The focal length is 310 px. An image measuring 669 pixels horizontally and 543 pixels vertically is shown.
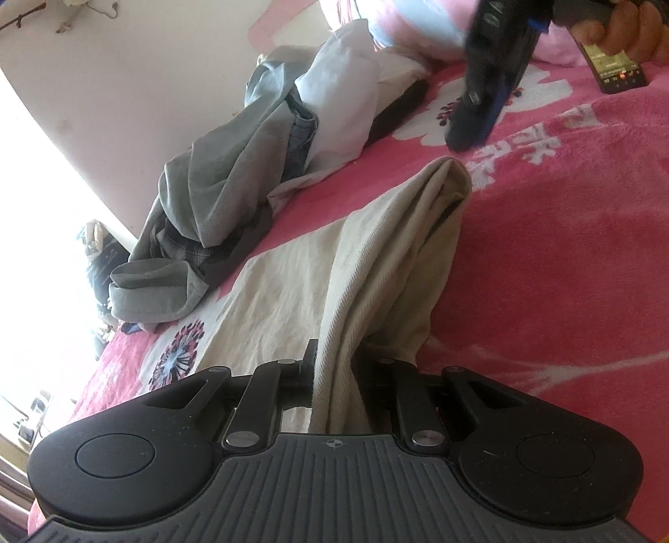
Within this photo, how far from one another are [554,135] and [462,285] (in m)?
0.165

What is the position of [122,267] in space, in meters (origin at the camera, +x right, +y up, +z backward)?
(-0.377, 0.014, -0.458)

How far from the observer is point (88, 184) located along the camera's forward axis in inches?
49.75

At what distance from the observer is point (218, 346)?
231 millimetres

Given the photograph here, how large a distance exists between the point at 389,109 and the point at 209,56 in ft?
4.872

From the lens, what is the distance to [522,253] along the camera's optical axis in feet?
0.488

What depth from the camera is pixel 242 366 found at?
199 millimetres

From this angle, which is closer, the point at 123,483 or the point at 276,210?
the point at 123,483

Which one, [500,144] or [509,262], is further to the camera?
[500,144]

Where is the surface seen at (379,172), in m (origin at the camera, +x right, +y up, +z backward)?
(0.049, 0.118, -0.344)

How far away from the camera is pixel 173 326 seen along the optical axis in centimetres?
41.1

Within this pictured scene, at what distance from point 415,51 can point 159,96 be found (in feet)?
5.227

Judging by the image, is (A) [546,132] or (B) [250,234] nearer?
(A) [546,132]

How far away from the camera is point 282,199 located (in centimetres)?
45.7

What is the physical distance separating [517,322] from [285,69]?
21.21 inches

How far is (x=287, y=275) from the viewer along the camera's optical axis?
25.2cm

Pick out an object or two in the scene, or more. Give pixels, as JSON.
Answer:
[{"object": "trousers", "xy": [356, 259]}]

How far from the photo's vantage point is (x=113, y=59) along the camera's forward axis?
1.225m
